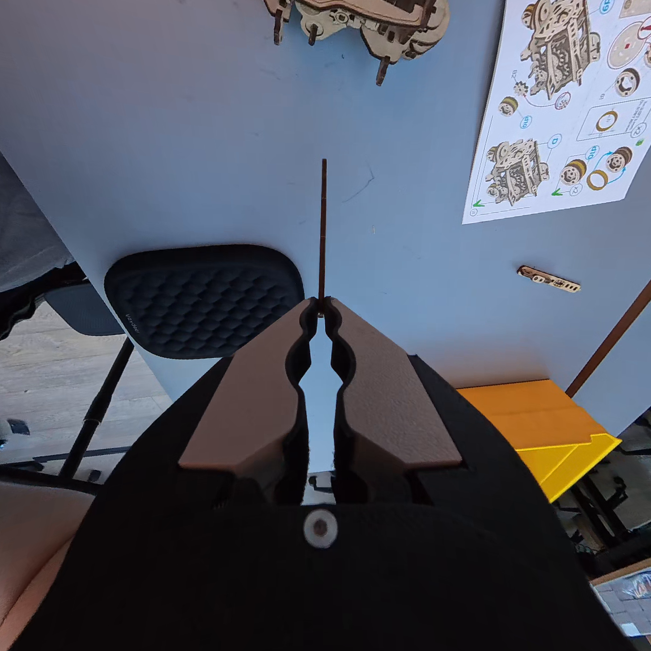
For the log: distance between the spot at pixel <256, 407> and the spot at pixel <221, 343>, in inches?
Somewhere around 10.0 in.

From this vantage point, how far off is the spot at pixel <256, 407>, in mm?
Depth: 78 mm.

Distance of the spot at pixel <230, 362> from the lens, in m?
The depth is 0.093 m.

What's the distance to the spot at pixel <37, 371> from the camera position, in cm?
132.3 cm from the camera.

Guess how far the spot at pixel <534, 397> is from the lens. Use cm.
The camera is 40.1 cm from the spot at pixel <534, 397>.

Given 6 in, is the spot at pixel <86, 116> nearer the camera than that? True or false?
false

